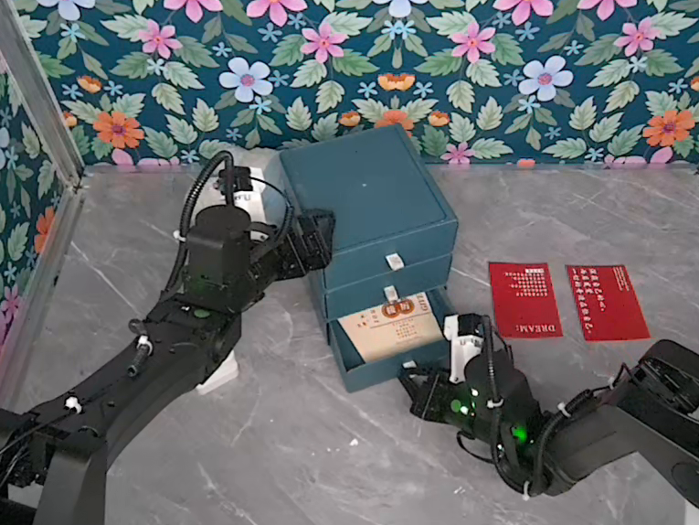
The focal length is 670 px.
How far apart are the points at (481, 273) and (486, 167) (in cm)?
24.4
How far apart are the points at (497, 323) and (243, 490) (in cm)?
43.7
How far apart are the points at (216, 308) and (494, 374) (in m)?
0.304
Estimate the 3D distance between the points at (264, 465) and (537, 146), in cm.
73.4
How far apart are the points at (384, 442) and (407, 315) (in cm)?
19.7
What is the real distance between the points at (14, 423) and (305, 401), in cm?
51.9
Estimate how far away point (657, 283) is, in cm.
107.0
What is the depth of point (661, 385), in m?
0.585
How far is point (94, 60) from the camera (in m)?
1.084
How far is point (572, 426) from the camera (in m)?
0.641
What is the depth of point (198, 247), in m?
0.656
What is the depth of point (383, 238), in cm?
84.1
